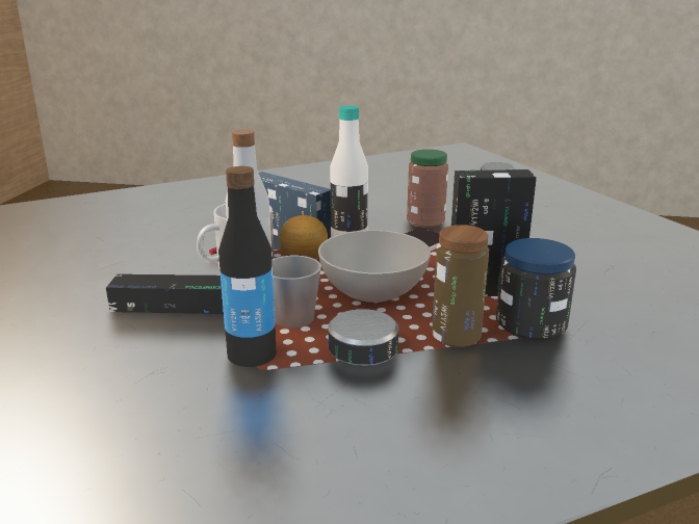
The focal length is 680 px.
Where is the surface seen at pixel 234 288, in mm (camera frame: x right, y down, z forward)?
(-129, 30, 757)

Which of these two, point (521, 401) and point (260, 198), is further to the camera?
point (260, 198)

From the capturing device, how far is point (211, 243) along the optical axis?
3.767ft

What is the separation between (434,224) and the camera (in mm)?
1209

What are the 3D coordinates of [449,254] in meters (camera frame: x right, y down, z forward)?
(0.115, -0.009, 0.794)

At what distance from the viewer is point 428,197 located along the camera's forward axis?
1187 mm

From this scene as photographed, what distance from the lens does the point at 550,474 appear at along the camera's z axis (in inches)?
25.11

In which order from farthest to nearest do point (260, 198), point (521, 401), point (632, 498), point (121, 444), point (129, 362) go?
point (260, 198), point (129, 362), point (521, 401), point (121, 444), point (632, 498)

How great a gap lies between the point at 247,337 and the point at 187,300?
6.57 inches

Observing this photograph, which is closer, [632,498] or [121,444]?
[632,498]

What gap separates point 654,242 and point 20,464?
38.98 inches

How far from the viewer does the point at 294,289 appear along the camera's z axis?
2.793 ft

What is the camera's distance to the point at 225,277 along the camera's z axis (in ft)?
2.490

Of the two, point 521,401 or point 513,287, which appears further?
point 513,287

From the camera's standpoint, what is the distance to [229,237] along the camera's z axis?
744mm

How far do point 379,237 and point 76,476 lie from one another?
555mm

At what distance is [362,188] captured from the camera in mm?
1067

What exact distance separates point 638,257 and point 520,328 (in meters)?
0.353

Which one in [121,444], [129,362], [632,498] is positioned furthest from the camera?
[129,362]

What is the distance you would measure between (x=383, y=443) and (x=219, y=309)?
13.27 inches

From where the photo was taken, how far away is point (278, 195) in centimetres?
114.5

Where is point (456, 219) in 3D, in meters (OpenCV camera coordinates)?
(0.142, -0.056, 0.921)

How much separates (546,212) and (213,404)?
79.4 centimetres
